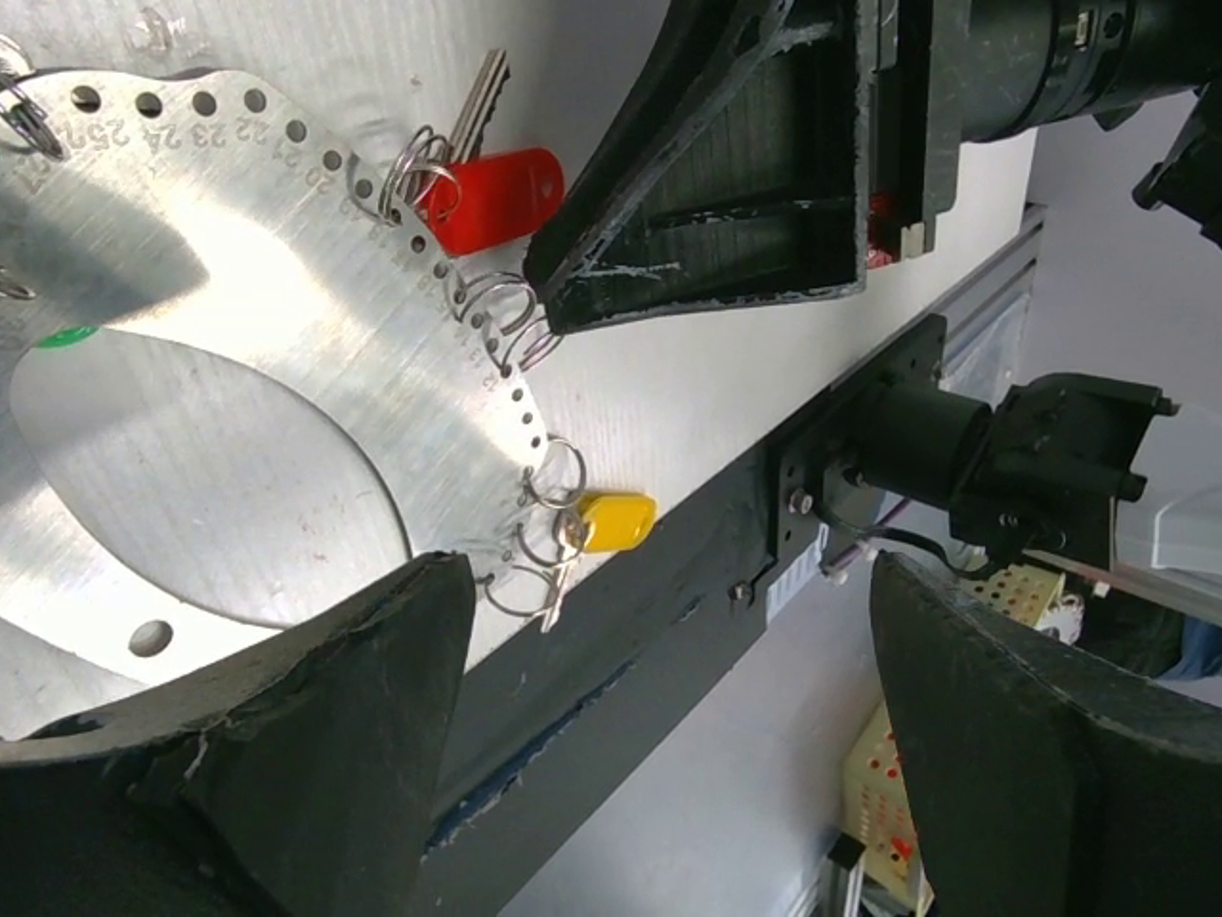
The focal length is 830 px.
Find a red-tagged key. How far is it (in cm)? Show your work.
Position in the image: (493, 209)
Edge pixels: (485, 156), (505, 242)
Size in the image = sqrt((505 - 485)**2 + (242 - 156)**2) = 88 px
Real size ~ 2.2 cm
Depth = focal length * real size / size in the image = 830 * 2.2 / 88 = 20.8 cm
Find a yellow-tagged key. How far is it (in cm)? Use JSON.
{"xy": [615, 514], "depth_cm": 29.8}
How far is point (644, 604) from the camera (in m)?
0.349
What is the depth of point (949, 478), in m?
0.416
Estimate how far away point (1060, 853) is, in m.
0.075
